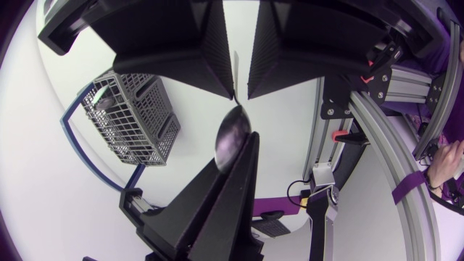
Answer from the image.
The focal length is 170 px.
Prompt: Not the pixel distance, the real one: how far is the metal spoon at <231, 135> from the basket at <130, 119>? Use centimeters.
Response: 25.0cm.

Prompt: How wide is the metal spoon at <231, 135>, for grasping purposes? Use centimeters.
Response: 1.4cm.

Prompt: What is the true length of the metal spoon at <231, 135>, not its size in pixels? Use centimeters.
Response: 3.1cm.

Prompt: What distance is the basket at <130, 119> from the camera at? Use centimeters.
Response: 24.4cm.

